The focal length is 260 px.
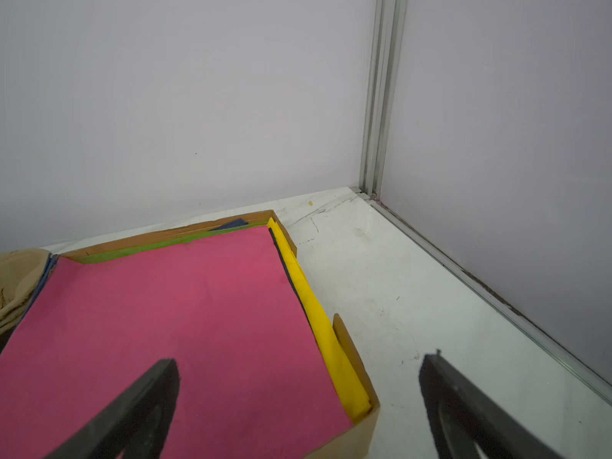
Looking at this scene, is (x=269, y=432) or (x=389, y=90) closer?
(x=269, y=432)

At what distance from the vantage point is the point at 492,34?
0.884 ft

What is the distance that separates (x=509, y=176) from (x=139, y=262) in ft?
1.25

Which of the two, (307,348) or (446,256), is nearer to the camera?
(307,348)

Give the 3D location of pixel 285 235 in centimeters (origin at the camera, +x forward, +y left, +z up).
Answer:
(26.6, 2.2, -0.5)

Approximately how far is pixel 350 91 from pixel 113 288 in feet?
1.34

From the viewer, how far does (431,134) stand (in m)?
0.36

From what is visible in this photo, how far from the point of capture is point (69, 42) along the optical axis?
27.2cm

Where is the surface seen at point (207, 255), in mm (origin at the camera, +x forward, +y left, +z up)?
(237, 92, -22)

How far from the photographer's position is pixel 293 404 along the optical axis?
0.14 m

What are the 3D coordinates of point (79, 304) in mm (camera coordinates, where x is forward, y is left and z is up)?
(188, 170, -53)

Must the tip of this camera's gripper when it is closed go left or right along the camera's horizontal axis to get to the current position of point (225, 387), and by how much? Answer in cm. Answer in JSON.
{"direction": "left", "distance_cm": 4.2}

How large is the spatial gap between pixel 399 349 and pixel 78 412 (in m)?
0.22

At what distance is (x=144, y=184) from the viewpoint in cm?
37.1

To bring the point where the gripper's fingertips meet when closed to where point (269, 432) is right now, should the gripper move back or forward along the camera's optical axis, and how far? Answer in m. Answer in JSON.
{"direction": "forward", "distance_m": 0.034}

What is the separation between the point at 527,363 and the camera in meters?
0.21

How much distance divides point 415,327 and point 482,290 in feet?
0.37

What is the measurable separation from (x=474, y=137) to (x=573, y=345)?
22.1 centimetres

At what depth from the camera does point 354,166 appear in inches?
19.66

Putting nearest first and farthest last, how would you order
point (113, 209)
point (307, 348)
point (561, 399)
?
point (307, 348), point (561, 399), point (113, 209)

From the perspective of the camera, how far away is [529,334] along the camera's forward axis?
0.24 m

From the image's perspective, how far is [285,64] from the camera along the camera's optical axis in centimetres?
36.9

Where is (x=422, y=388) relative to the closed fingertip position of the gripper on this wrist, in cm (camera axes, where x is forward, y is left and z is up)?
(0.2, -4.6, -0.6)

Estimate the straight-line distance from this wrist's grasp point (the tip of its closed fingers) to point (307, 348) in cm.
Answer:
7.4

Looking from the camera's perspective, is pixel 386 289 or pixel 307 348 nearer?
pixel 307 348

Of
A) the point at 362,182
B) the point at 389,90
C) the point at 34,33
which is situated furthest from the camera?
the point at 362,182

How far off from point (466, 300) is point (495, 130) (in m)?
0.17
